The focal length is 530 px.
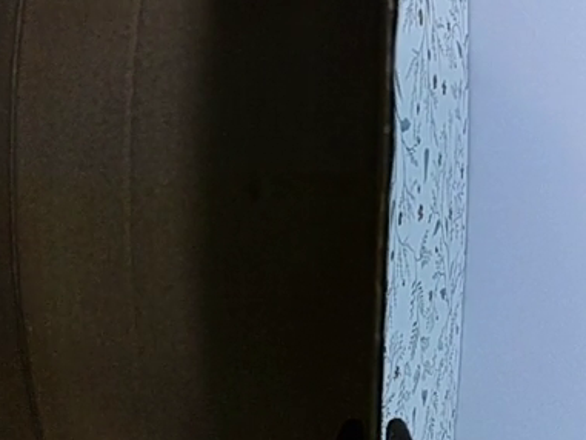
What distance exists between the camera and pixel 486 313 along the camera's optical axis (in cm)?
69.3

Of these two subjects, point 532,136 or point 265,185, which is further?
point 532,136

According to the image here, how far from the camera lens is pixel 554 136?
0.594m

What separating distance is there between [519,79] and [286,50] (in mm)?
530

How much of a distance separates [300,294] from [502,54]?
54.7cm

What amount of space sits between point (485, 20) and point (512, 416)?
574mm

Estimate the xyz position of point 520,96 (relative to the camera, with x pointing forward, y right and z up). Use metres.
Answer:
(0.603, 0.285, 0.154)

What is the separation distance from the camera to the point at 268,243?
178 millimetres

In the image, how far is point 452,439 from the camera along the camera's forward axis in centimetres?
74.8

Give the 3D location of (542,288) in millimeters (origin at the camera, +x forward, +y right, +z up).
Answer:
(647, 331, -98)

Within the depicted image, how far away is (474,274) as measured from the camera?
27.11 inches

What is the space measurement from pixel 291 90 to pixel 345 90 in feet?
0.059

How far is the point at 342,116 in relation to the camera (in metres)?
0.169

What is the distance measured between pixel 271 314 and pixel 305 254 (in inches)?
0.97

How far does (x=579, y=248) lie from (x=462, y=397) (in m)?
0.292

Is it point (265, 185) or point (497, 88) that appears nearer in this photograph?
point (265, 185)

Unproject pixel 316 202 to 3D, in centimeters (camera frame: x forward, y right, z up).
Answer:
(17.4, 0.8, 0.6)

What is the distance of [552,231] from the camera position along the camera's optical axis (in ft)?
2.045

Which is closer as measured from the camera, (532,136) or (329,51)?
(329,51)

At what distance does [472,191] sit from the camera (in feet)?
2.173

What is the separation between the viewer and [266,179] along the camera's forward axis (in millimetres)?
175
